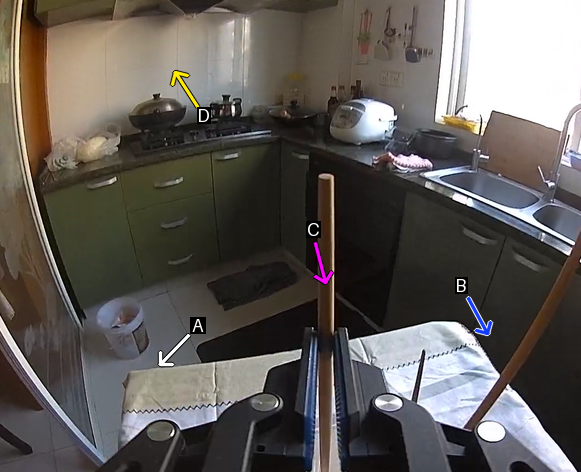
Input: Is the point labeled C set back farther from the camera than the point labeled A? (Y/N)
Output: N
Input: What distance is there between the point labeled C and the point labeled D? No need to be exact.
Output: ~2.1 m
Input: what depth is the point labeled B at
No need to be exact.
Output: ~0.9 m
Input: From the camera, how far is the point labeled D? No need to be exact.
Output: ~1.8 m
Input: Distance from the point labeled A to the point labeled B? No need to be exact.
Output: ~1.4 m
